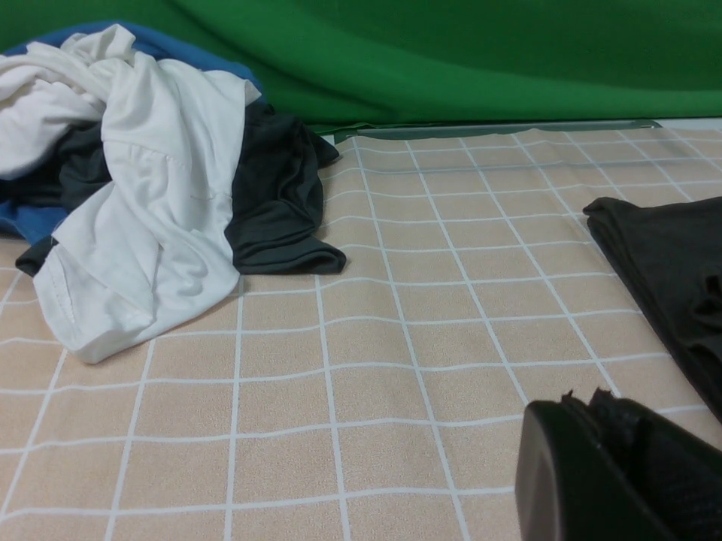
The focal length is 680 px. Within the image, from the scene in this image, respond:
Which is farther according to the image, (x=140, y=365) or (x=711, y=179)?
(x=711, y=179)

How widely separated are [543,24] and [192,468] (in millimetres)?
494

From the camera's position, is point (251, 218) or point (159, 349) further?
point (251, 218)

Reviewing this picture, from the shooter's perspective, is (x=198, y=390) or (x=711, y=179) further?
(x=711, y=179)

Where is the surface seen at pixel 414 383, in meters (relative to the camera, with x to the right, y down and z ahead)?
(0.027, 0.058, 0.346)

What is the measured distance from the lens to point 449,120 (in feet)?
2.105

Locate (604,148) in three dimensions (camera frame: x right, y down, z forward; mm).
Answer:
(205, -103, 593)

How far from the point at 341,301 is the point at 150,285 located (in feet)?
0.372

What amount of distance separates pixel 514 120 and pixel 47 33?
42.9cm

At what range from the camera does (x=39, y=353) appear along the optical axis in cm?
35.8

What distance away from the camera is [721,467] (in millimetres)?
97

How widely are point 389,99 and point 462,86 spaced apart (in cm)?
6.6

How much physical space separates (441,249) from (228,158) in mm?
160

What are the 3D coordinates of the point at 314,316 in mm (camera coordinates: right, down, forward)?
(-27, 27, 391)

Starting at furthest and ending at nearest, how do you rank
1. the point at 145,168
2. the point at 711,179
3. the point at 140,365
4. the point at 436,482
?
the point at 711,179
the point at 145,168
the point at 140,365
the point at 436,482

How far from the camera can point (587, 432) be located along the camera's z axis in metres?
0.103

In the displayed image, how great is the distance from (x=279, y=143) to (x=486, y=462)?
0.303 meters

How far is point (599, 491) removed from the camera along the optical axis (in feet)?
0.296

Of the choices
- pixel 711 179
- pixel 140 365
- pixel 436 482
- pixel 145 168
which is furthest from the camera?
pixel 711 179

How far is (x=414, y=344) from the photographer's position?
372 mm

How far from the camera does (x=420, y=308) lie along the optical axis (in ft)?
1.313

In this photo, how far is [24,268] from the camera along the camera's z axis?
41.1cm

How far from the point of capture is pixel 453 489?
293 mm
